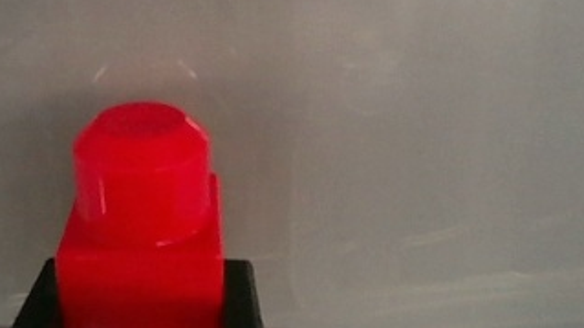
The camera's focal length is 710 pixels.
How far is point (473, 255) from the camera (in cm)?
17.4
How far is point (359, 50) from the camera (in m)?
0.16
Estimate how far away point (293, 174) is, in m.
0.17
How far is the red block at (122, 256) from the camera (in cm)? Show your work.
True size ≈ 2.9 cm
Edge pixels: (57, 256), (222, 256)
Size in pixels = 222 - 57 = 165 px
Depth = focal length · true size / size in pixels = 710 · 2.9 / 165 = 12.5 cm
